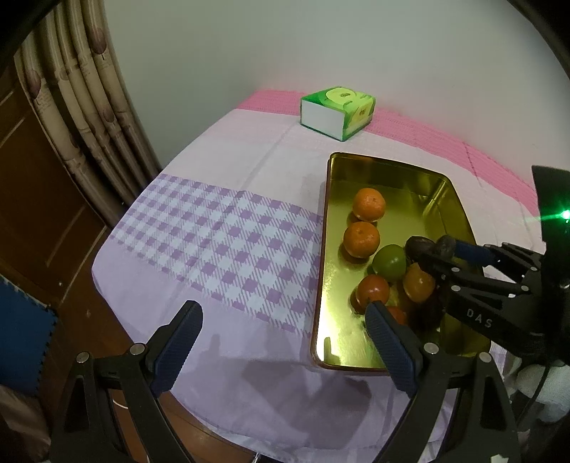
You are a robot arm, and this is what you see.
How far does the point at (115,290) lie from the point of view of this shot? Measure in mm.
212
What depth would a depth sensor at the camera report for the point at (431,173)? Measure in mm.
236
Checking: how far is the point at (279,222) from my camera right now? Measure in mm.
253
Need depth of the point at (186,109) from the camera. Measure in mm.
648
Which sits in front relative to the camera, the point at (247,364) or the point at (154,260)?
point at (247,364)
